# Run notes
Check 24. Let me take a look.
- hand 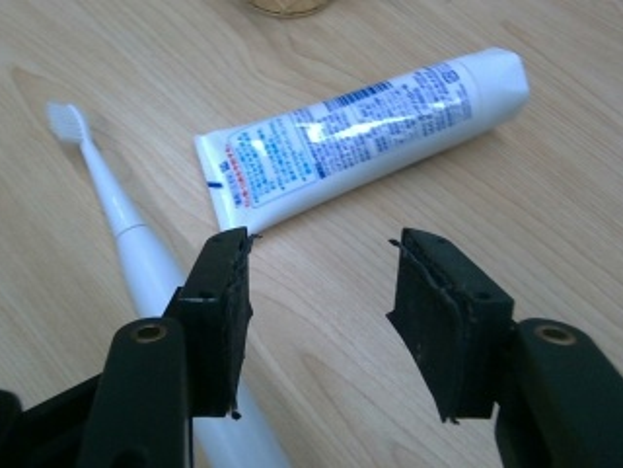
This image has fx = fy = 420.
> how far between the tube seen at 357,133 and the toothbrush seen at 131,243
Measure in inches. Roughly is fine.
4 inches
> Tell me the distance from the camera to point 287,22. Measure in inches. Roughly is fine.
10 inches
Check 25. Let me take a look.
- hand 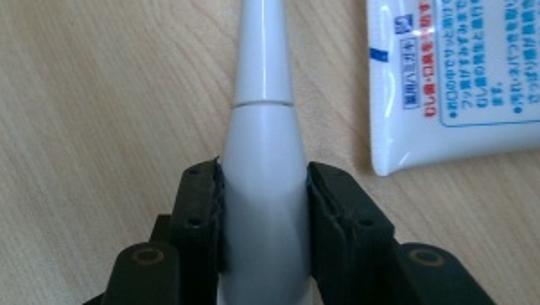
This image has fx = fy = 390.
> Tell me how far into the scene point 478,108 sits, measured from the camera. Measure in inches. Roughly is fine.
4 inches
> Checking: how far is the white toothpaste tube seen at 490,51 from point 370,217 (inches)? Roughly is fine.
2 inches
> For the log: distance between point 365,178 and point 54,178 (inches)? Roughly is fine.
4 inches
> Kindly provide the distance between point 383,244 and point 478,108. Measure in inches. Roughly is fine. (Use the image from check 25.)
2 inches
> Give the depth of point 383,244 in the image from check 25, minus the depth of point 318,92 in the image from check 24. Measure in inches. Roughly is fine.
-6 inches
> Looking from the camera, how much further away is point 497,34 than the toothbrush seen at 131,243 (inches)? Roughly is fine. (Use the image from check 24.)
3 inches
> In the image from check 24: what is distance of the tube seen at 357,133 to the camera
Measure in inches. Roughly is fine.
7 inches
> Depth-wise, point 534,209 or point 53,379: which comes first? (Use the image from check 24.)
point 53,379
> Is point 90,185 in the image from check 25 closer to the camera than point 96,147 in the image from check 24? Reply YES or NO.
YES
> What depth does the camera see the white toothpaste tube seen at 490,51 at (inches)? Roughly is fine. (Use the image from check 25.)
4 inches
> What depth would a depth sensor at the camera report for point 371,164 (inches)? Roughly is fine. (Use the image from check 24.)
8 inches
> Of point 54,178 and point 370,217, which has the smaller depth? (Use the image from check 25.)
point 370,217
